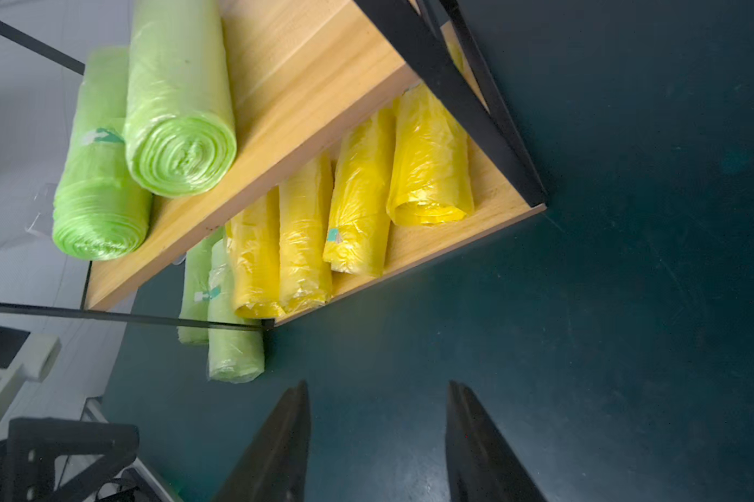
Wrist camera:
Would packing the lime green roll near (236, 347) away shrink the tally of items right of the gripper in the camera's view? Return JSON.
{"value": "no"}

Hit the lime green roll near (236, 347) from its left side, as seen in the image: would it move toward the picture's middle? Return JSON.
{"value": "yes"}

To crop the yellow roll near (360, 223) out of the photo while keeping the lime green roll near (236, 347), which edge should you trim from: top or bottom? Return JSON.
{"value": "top"}

